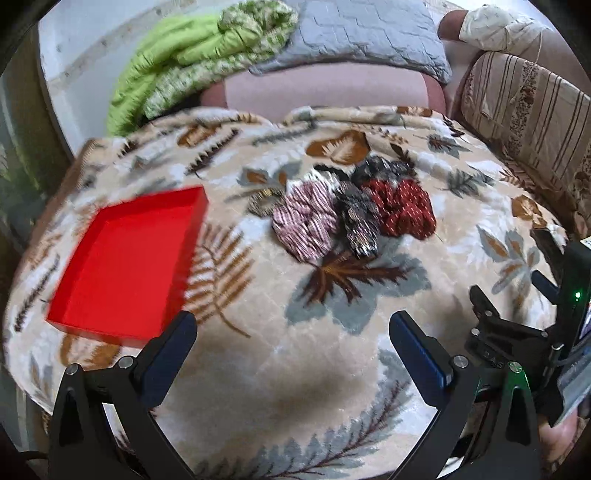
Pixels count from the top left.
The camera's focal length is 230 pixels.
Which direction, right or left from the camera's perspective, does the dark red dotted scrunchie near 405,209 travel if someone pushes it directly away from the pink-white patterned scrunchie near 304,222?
right

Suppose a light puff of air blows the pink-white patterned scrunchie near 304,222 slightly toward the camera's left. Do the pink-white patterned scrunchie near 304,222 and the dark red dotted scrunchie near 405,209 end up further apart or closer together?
further apart

